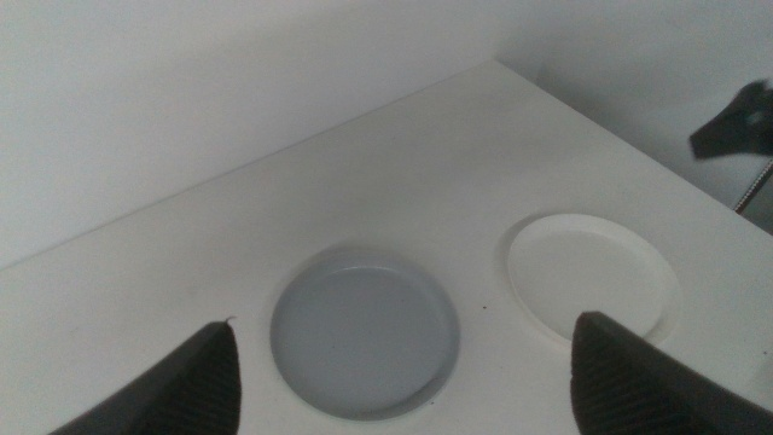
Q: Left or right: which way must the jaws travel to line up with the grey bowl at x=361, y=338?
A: Measured against the claw, the grey bowl at x=361, y=338 lies left.
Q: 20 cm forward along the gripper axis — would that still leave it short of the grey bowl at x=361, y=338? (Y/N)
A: Y.
